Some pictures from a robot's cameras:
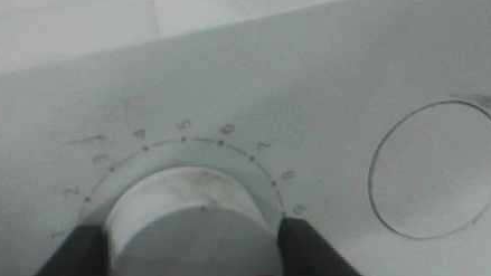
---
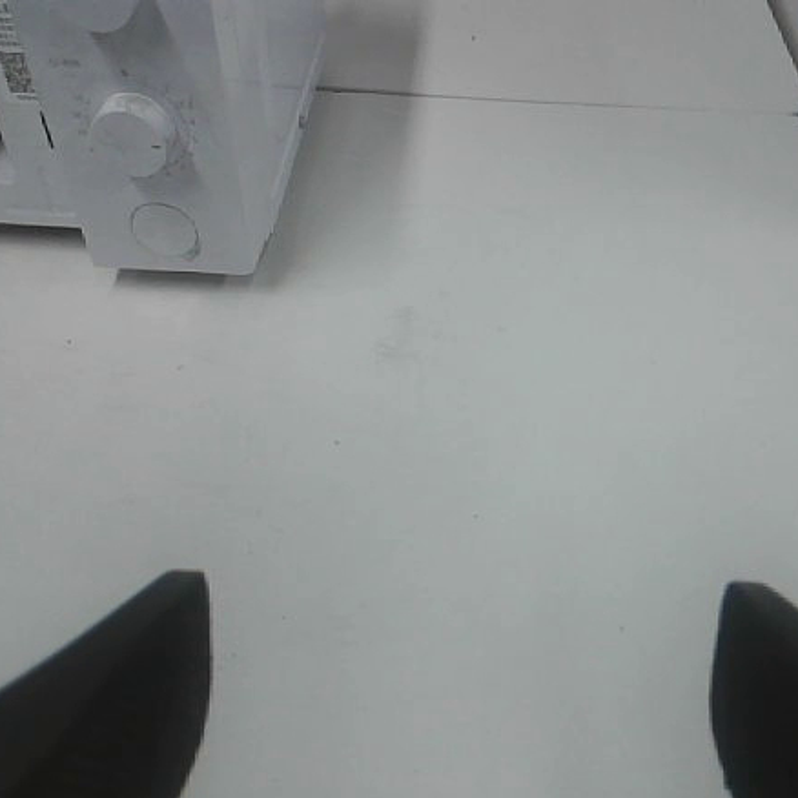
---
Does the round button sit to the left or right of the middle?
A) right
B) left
B
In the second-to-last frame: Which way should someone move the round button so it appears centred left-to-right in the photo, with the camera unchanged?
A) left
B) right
A
